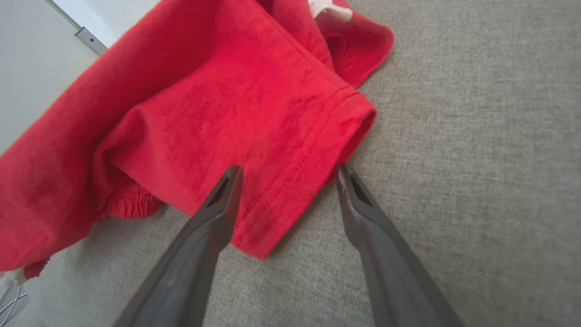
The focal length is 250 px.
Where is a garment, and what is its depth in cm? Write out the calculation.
Location: (219, 89)
Edges: (92, 65), (274, 245)
Size in pixels = sqrt((274 - 92)**2 + (245 - 65)**2) = 256 px
True size ~ 10.7 cm
Distance = focal length * true size / size in pixels = 250 * 10.7 / 256 = 10.4 cm
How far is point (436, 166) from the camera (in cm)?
9.0
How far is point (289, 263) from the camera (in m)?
0.10
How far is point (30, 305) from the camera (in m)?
0.16
